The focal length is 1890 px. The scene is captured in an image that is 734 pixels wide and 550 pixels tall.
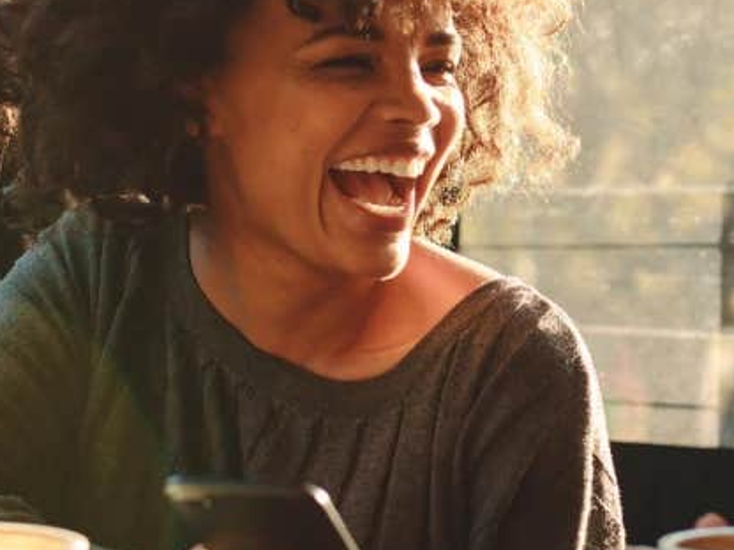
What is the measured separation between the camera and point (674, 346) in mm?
2690

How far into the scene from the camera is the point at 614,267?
110 inches

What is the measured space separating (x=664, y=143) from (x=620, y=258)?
0.59 ft

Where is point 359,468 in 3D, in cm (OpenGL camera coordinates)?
(-1, -17, -169)

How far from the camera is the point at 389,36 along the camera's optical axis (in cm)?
174

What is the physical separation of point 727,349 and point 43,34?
1.15m

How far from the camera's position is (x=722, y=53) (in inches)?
105

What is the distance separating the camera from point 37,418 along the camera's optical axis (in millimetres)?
1734

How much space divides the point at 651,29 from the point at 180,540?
128 centimetres

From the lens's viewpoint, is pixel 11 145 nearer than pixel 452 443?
No

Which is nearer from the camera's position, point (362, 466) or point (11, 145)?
point (362, 466)

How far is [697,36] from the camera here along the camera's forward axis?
2691 mm

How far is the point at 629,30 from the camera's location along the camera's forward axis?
277 cm

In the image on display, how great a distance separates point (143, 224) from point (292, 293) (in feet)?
0.65

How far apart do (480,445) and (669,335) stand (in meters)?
1.08

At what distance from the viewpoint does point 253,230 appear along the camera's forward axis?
1874 mm

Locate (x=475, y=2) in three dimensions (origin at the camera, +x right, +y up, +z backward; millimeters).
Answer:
(109, 270, -1888)

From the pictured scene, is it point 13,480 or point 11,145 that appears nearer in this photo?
point 13,480

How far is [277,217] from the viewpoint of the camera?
1.77 m

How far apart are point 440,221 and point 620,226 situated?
71 centimetres

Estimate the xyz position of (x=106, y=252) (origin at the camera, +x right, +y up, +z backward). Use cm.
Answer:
(-25, 2, -189)
